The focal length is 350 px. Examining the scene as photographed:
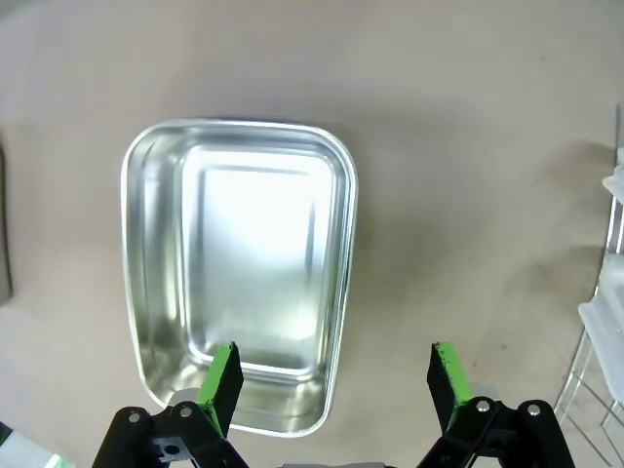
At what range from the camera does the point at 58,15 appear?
0.202 metres

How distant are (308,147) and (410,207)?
0.242 ft

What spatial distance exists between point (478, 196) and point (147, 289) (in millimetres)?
222

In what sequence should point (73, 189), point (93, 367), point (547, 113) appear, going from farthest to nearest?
point (93, 367) > point (73, 189) > point (547, 113)

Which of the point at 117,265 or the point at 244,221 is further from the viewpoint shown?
the point at 117,265

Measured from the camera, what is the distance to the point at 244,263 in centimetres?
23.6

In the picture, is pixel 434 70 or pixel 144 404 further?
pixel 144 404

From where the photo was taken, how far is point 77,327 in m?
0.270

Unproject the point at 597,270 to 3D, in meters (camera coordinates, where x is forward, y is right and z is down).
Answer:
(0.210, 0.220, 0.021)

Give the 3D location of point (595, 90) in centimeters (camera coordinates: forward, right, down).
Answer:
(18.0, 20.5, -11.1)

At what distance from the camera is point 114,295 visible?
25.6 cm

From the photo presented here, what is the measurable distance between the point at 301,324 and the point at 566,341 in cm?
21.5

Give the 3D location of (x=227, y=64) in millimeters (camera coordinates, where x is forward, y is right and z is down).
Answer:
(206, -55, -116)

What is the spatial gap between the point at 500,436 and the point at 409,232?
0.152 meters

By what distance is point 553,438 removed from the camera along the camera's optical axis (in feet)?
0.225

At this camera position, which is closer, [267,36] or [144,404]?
[267,36]

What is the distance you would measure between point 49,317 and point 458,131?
0.383 metres

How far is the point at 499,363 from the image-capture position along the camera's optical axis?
236mm

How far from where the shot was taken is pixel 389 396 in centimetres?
25.1

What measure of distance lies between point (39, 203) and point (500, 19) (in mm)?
389

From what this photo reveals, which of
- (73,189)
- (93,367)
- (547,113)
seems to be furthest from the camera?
(93,367)

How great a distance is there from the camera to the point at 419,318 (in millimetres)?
233

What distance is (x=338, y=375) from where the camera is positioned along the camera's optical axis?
0.251 m
